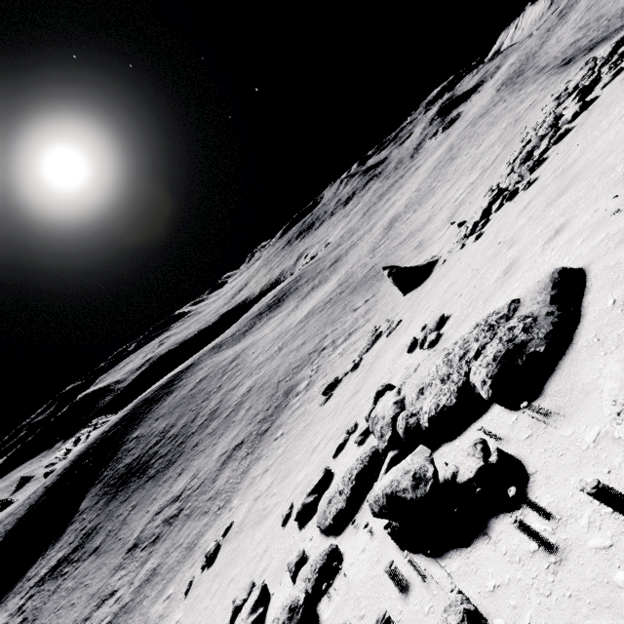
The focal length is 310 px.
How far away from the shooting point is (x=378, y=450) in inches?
218

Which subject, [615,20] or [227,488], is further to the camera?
[615,20]

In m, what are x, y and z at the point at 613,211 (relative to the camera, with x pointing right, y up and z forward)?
(4.00, 1.34, 4.14)

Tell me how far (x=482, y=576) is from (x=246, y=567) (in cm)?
953

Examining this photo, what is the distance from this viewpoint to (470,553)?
2465mm

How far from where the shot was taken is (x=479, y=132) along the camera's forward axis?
151ft

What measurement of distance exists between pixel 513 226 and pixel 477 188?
20.9 meters

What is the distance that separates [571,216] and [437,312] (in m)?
4.68

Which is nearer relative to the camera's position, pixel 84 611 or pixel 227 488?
pixel 227 488

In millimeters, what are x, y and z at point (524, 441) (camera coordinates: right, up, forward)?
(1880, -1145, 2766)

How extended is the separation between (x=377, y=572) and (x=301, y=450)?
1040cm

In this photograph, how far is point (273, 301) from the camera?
7131 centimetres

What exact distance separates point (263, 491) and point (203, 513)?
8.49 meters

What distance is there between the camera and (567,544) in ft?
6.10

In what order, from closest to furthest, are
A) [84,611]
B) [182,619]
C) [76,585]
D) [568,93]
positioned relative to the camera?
[182,619] → [568,93] → [84,611] → [76,585]

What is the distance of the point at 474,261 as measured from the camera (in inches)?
393

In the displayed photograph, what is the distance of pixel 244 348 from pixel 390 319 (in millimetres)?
36111

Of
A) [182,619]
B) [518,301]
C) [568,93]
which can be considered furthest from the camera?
[568,93]

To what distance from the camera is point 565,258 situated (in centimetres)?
445

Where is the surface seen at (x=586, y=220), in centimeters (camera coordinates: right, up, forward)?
(420, 140, 478)

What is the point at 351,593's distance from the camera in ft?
11.8

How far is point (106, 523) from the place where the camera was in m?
30.9

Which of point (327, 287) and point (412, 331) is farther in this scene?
point (327, 287)
